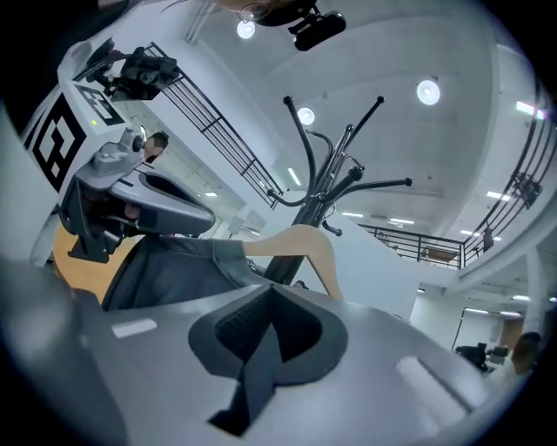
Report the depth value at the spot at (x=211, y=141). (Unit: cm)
About 277.2 cm.
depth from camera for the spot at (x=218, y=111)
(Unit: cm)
About 263.0 cm.
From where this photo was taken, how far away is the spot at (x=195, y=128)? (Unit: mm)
About 2447 mm.
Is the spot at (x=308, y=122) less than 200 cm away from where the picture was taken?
No.
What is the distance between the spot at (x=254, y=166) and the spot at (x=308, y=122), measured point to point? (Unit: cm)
About 212.0 cm.
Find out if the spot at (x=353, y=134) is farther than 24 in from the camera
No.
